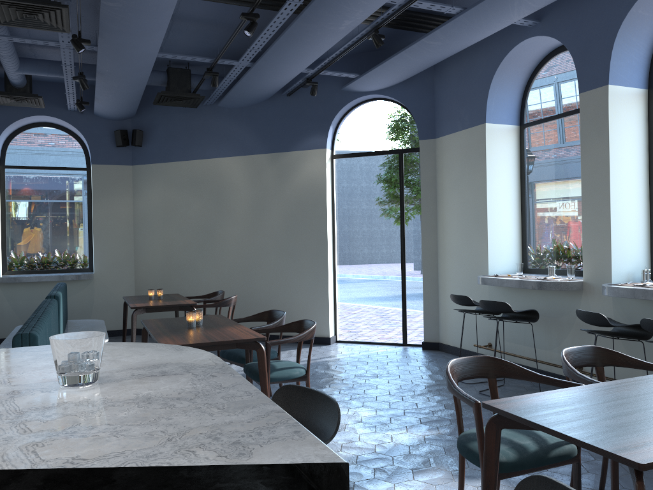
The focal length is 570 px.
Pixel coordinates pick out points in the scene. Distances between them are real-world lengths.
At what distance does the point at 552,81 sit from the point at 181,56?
4.03m

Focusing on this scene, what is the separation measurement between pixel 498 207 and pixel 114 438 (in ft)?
19.6

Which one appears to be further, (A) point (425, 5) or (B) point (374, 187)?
(B) point (374, 187)

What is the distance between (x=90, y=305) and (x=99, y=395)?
27.2 ft

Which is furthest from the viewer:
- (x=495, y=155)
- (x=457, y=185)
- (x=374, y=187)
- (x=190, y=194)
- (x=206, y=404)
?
(x=190, y=194)

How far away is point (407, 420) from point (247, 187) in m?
4.72

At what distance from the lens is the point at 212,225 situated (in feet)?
27.6

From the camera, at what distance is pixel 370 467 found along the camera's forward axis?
3489mm

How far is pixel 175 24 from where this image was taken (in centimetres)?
641

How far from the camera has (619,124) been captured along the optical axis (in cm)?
484

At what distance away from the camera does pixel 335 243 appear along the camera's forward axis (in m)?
7.89

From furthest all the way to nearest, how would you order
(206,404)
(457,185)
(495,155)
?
(457,185) → (495,155) → (206,404)

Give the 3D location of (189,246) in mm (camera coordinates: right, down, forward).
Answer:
(-2083, 24, 8571)

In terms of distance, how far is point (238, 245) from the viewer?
8245 millimetres

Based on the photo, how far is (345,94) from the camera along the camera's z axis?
24.9ft

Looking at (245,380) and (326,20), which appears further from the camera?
(326,20)

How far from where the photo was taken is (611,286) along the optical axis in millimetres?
4451

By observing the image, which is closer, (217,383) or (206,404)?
(206,404)

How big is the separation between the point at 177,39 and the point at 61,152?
337 cm

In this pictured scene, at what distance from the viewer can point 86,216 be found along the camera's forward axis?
9.15 m

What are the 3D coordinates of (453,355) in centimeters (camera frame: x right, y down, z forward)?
(153, 133, 682)

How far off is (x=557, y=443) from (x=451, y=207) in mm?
4580

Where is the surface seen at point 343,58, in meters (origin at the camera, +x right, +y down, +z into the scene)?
(0.23, -2.51, 7.61)
